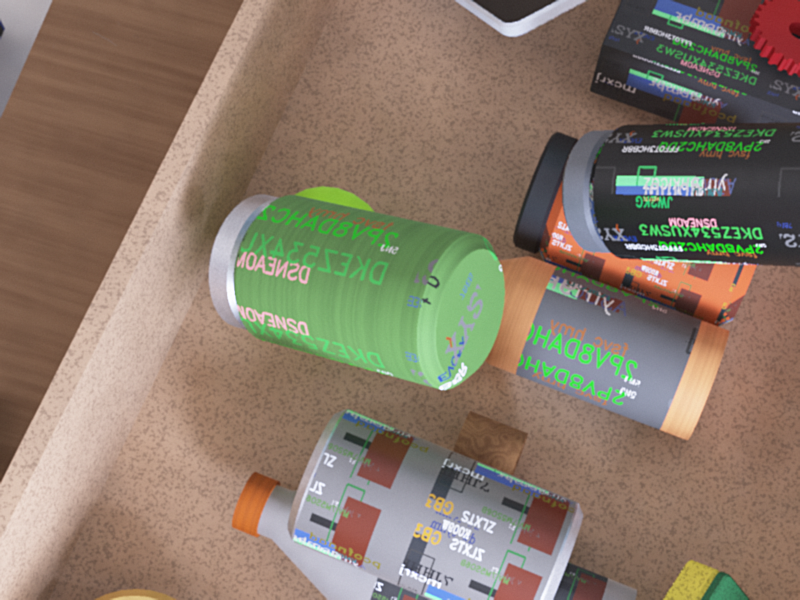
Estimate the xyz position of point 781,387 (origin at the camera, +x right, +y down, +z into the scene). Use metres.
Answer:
(0.203, 0.047, 0.854)

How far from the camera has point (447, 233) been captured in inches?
28.19

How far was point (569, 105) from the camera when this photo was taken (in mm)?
913

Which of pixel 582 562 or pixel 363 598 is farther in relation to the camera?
pixel 582 562

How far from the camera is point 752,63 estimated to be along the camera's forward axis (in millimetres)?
862

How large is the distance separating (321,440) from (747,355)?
0.876ft

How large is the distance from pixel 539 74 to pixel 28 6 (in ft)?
3.09

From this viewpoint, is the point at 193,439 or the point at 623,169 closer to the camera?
the point at 623,169

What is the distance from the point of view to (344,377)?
85.8cm

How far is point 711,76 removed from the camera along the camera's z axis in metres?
0.86

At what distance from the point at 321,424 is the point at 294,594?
0.09 m

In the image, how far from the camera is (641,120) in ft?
2.98

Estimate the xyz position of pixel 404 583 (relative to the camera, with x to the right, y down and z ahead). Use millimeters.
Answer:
(2, 127, 718)

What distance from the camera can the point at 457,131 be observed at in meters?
0.91

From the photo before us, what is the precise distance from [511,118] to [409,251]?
0.23 m

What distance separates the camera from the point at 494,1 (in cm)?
85.5
